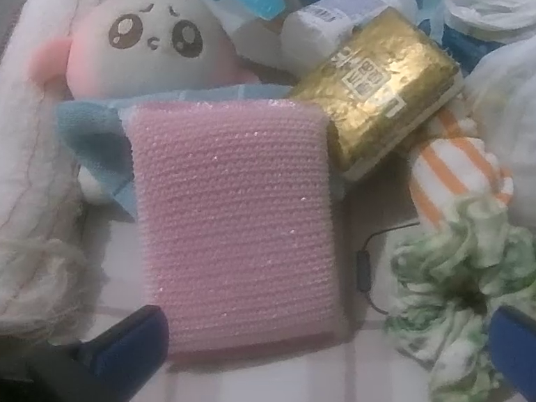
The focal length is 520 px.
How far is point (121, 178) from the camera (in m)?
0.239
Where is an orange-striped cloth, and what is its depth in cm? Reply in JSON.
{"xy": [453, 161], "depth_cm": 24.2}
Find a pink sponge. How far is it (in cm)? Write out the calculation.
Location: (237, 223)
Endpoints: (142, 237), (332, 212)
Apparent span = √((332 - 142)² + (237 - 212)²) = 192 px
Physical span ≈ 8.1 cm
Distance = focal length × physical span / apparent span = 520 × 8.1 / 192 = 21.9 cm
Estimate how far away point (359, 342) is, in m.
0.232
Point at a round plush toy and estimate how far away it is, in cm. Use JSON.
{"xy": [146, 46], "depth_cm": 25.1}
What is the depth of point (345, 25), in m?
0.280
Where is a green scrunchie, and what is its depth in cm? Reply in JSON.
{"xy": [470, 280], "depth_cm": 21.0}
